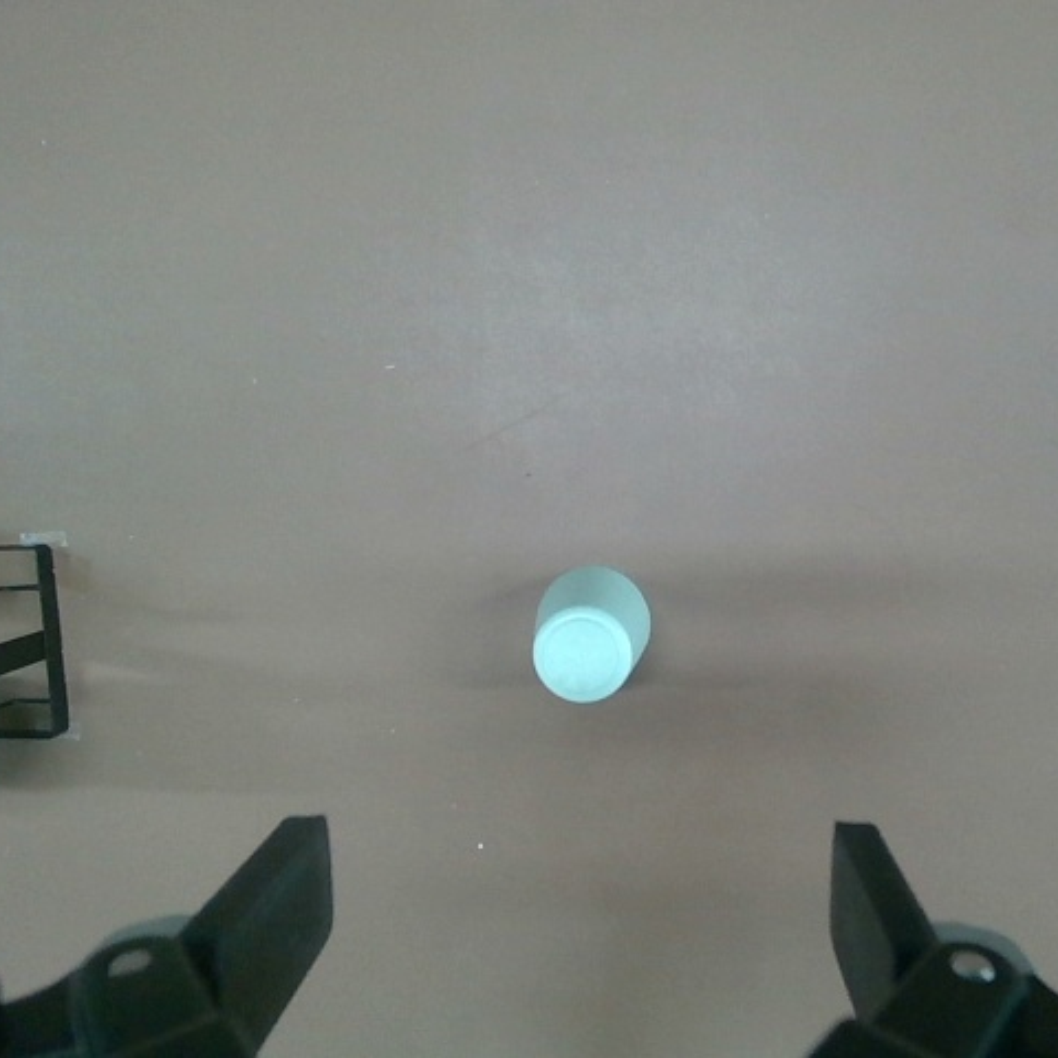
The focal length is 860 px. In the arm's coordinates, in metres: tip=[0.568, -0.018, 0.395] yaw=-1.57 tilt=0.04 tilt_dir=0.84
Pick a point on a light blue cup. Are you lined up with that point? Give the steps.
Light blue cup: pixel (594, 618)
Spot straight below the gripper: (641, 568)
Error right in the picture ≈ -0.024 m
Error up in the picture ≈ -0.016 m
Picture right, in the arm's axes = (cos(yaw), sin(yaw)) = (cos(-1.57), sin(-1.57)) = (0.001, -1.000)
Picture up, in the arm's axes = (-sin(yaw), cos(yaw)) = (1.000, 0.001)
Move = error right · picture right + error up · picture up = -0.024 · (0.001, -1.000) + (-0.016) · (1.000, 0.001) = (-0.016, 0.024) m
Goal = tip + move = (0.568, -0.018) + (-0.016, 0.024) = (0.552, 0.006) m
Distance to move = √((-0.016)² + 0.024²) = 0.029 m
Lined up (within 0.02 m)? 0.029 ≥ 0.02, so no
